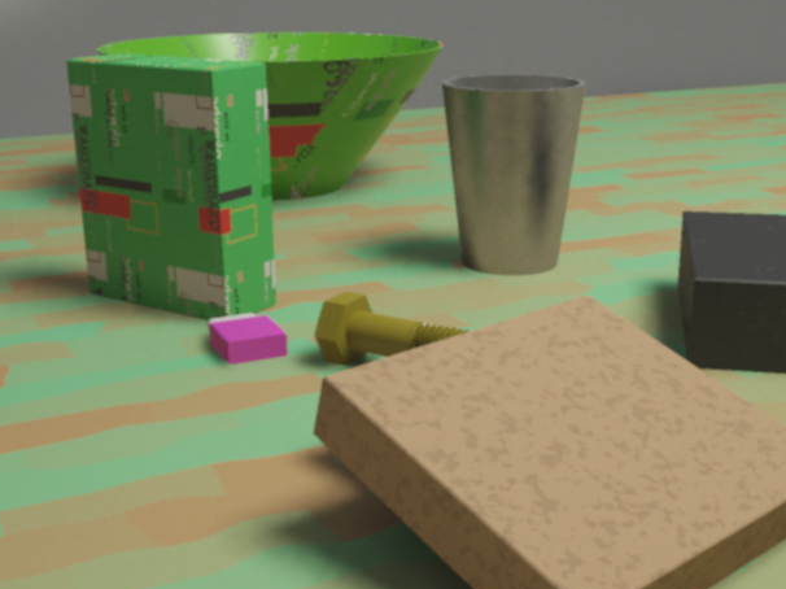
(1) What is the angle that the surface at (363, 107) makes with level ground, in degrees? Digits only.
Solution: 54
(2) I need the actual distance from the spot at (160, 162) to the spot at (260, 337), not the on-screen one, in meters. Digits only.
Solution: 0.10
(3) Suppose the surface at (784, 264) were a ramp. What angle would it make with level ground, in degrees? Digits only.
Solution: 0
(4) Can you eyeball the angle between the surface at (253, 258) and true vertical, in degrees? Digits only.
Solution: 0
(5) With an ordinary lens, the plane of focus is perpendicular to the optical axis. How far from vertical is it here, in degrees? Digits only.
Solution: 17
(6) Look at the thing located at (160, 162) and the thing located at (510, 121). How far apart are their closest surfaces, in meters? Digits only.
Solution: 0.10
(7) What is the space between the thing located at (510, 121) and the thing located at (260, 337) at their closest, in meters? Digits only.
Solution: 0.13
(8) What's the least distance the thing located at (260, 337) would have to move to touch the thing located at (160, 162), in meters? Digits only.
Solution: 0.01
